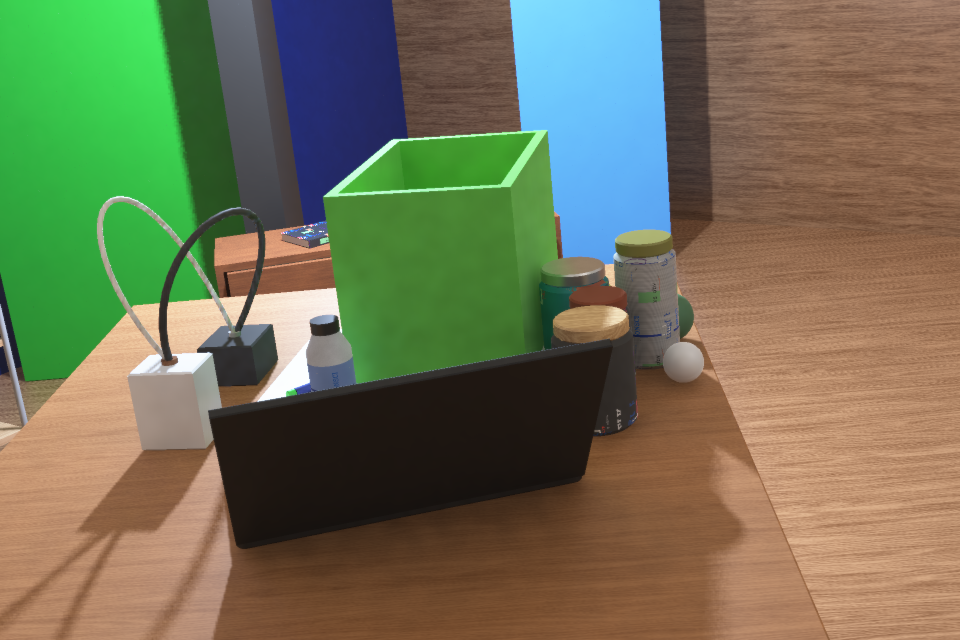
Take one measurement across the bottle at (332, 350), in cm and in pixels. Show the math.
True size ~ 4.5 cm
Opposite edges: (306, 355), (350, 348)
Apparent size = sqrt((350 - 306)**2 + (355 - 348)**2) = 45 px
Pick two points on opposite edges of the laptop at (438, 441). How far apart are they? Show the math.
True size ~ 30.8 cm
Opposite edges: (222, 480), (597, 413)
Apparent size = sqrt((597 - 222)**2 + (480 - 413)**2) = 381 px
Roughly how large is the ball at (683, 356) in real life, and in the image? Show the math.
True size ~ 4.1 cm
Opposite edges: (683, 342), (683, 382)
Apparent size = 382 - 342 = 40 px
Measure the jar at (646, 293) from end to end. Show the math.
True size ~ 15.1 cm
Opposite edges: (643, 230), (650, 369)
Apparent size = sqrt((650 - 643)**2 + (369 - 230)**2) = 139 px
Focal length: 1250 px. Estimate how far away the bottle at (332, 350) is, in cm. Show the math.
Depth = focal length * true size / apparent size = 1250 * 4.5 / 45 = 125.0 cm
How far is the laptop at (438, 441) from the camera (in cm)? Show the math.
Depth = focal length * true size / apparent size = 1250 * 30.8 / 381 = 101.0 cm
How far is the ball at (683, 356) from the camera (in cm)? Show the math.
Depth = focal length * true size / apparent size = 1250 * 4.1 / 40 = 128.1 cm
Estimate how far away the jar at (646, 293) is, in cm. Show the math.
Depth = focal length * true size / apparent size = 1250 * 15.1 / 139 = 135.8 cm
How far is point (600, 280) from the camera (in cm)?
137.6
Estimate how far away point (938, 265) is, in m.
3.982
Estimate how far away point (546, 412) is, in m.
1.012
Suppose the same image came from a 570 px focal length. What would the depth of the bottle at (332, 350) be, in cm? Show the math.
Depth = focal length * true size / apparent size = 570 * 4.5 / 45 = 57.0 cm
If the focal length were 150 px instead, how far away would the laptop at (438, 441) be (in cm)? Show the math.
Depth = focal length * true size / apparent size = 150 * 30.8 / 381 = 12.1 cm
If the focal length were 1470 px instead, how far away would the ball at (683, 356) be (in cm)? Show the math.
Depth = focal length * true size / apparent size = 1470 * 4.1 / 40 = 150.7 cm
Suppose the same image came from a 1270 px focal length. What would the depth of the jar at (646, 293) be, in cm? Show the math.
Depth = focal length * true size / apparent size = 1270 * 15.1 / 139 = 138.0 cm
